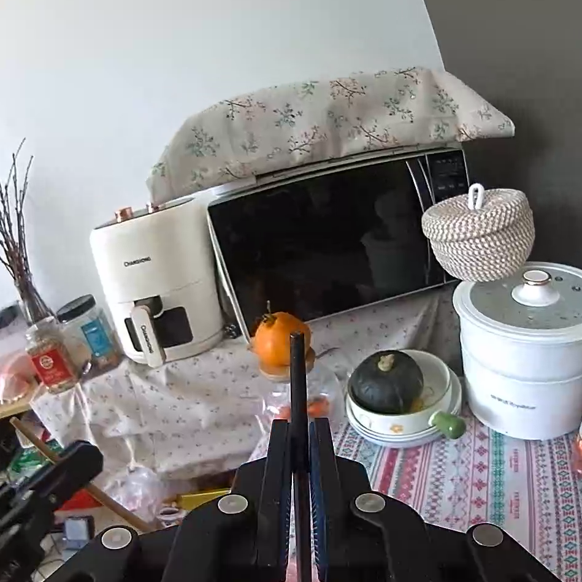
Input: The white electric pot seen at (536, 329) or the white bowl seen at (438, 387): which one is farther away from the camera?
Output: the white bowl
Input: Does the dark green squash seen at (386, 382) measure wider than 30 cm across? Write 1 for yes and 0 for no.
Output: 0
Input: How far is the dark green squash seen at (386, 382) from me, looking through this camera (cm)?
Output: 49.4 cm
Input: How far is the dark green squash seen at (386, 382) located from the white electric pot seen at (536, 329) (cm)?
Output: 20.9 cm
